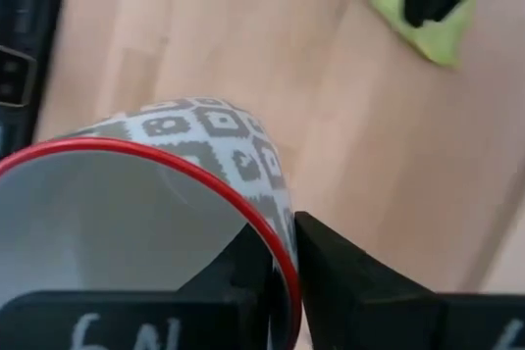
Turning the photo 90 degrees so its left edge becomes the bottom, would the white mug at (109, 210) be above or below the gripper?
Below
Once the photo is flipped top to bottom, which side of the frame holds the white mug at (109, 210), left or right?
Left
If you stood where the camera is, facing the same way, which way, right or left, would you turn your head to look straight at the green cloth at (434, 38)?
Right
